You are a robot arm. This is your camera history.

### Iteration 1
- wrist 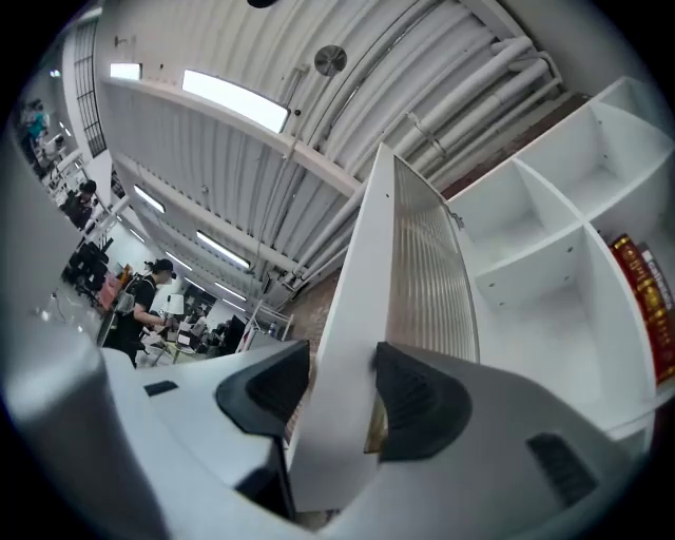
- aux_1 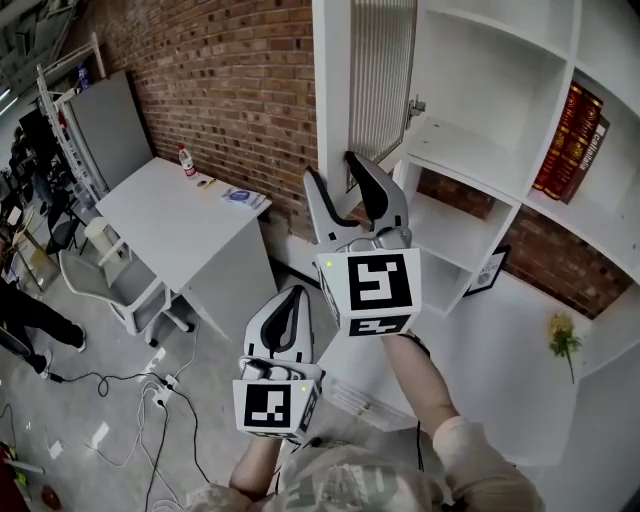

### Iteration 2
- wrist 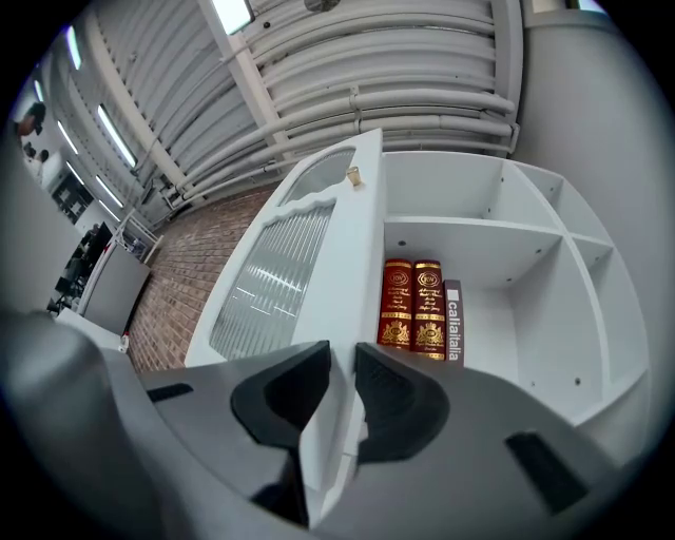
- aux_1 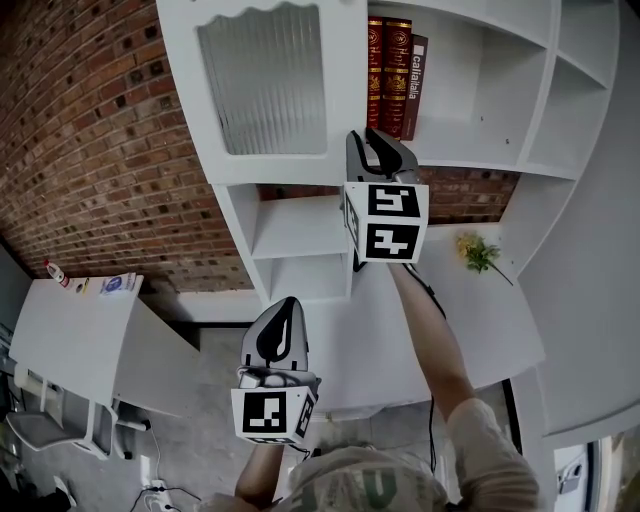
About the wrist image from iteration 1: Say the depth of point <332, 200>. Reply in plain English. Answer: 1.75m or so.
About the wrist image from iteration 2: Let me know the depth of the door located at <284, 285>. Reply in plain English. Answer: Roughly 0.19m.
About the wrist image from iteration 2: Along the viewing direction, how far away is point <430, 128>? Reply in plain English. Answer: It's roughly 0.67m from the lens.
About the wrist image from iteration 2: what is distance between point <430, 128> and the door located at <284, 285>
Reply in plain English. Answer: Roughly 1.11m in a straight line.
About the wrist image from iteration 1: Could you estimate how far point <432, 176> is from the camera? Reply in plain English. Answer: Maybe 0.91m.
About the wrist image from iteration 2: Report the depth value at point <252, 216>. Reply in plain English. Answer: Roughly 1.03m from the viewpoint.
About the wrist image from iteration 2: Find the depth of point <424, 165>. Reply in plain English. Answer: The depth is 0.41m.
